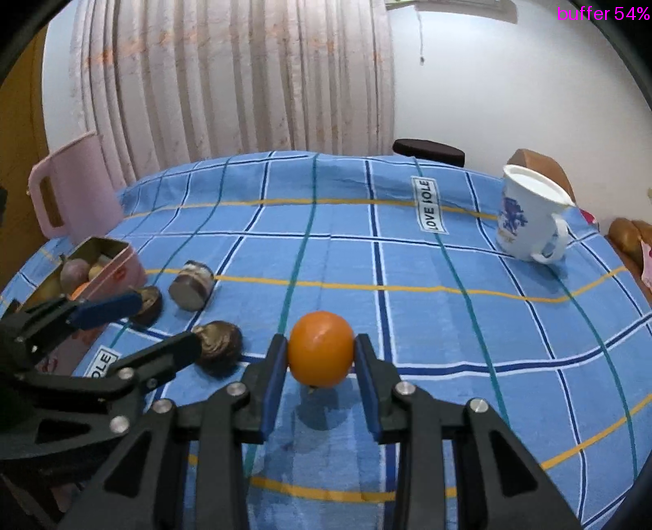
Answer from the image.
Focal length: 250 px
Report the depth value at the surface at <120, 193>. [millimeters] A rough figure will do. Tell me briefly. Around 433mm.
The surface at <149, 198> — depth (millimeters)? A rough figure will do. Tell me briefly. Maybe 396mm.
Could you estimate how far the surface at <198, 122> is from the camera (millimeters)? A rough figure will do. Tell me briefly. Around 931mm.
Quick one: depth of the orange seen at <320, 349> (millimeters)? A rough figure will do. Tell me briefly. I'd say 109mm.
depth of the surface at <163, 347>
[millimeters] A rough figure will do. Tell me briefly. 95mm or so.
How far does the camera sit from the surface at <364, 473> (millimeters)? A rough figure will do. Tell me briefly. About 99mm.
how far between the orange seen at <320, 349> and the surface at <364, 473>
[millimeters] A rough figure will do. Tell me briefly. My estimate is 74mm.
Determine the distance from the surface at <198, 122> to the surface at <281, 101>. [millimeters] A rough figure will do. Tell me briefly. Looks like 484mm.
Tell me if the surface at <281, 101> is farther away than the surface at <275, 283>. yes
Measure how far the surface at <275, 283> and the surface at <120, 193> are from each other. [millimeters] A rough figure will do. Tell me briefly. About 532mm apart.
